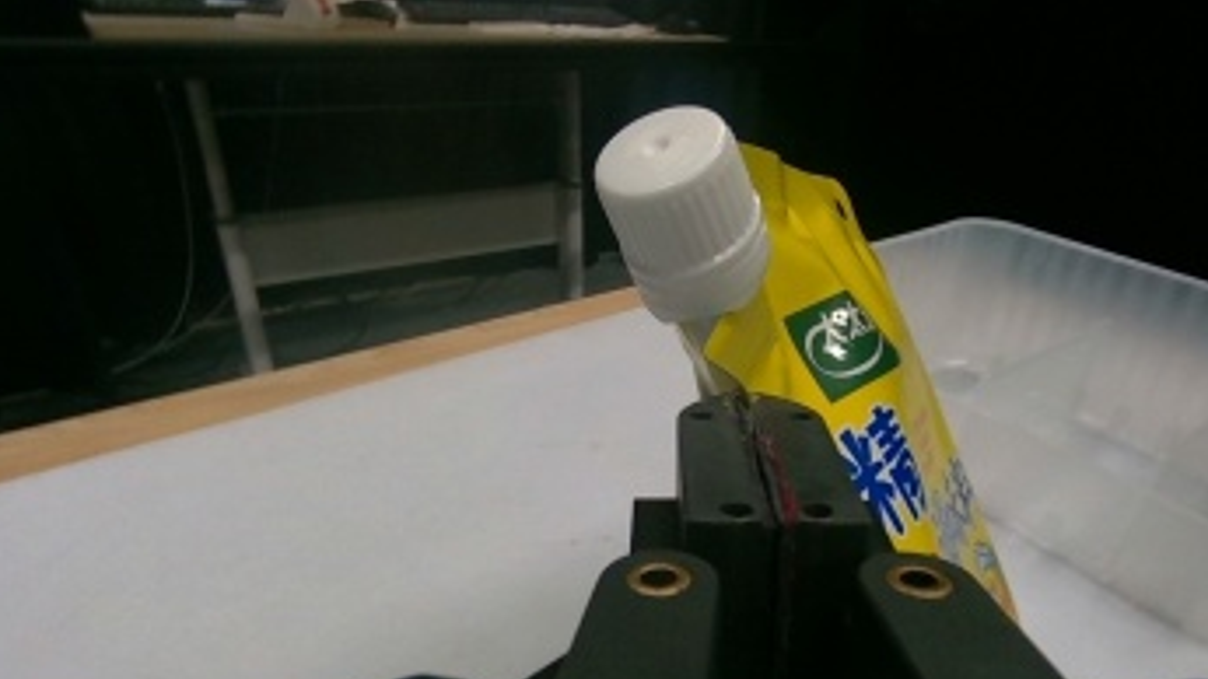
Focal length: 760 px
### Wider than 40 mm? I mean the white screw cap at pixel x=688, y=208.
no

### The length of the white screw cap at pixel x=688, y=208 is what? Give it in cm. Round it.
4 cm

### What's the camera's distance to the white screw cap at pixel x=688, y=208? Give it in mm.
115 mm

